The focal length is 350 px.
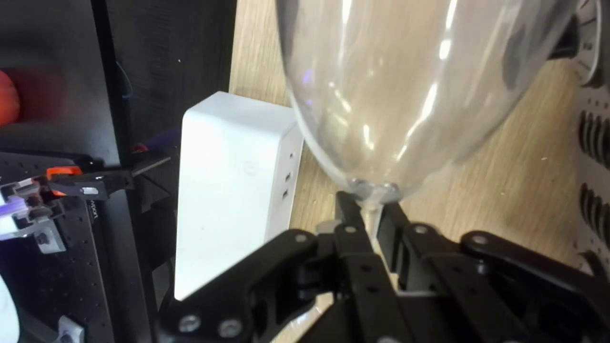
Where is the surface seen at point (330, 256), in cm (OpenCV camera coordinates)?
(0.8, 2.9, 12.1)

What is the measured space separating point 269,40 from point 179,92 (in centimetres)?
112.0

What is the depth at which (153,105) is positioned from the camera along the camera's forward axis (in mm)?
1336

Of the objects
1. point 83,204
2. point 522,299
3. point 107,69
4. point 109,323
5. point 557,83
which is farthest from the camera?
point 109,323

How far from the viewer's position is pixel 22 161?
362 mm

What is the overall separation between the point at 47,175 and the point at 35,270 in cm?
14.5

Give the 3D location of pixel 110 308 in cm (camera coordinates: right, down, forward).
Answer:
(-21.1, 14.7, 37.9)

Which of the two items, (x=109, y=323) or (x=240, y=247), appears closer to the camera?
(x=240, y=247)

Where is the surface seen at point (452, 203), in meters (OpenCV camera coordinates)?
(0.110, 0.023, 0.262)

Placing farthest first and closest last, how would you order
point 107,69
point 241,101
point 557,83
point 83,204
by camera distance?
1. point 83,204
2. point 107,69
3. point 241,101
4. point 557,83

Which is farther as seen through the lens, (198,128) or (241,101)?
(241,101)

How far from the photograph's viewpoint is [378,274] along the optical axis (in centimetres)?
9.5

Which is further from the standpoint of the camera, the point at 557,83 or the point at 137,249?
the point at 137,249

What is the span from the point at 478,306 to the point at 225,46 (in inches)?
47.77

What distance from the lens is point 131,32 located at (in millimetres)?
1278

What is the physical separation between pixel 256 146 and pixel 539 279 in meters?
0.173

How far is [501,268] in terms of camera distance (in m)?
0.110

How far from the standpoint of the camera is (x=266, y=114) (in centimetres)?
25.6

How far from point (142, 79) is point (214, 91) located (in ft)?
1.051

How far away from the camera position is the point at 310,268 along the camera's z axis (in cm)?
11.9

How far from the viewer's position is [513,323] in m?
0.075

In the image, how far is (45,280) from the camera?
40.5 cm

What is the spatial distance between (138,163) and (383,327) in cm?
32.1
